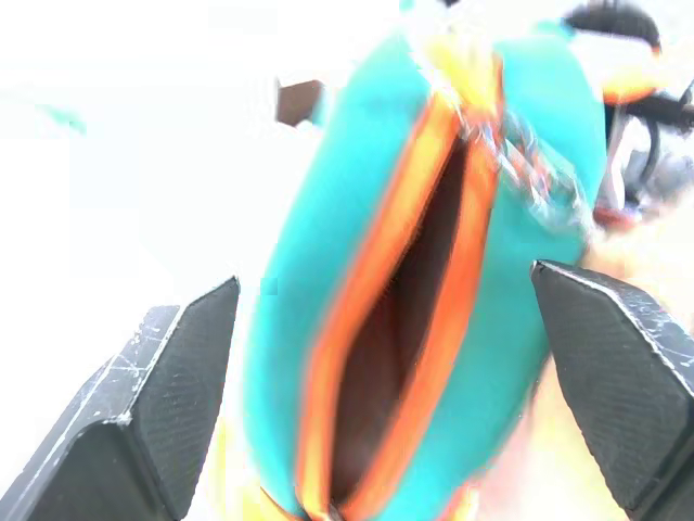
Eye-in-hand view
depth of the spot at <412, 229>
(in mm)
Depth: 96 mm.
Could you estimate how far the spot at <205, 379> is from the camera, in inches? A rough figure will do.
About 3 in.
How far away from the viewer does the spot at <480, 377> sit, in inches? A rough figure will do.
4 in.
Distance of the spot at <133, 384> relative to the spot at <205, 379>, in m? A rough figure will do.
Just about 0.02 m.
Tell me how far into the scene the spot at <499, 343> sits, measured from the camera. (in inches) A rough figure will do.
Looks like 4 in.
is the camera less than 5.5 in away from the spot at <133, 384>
yes
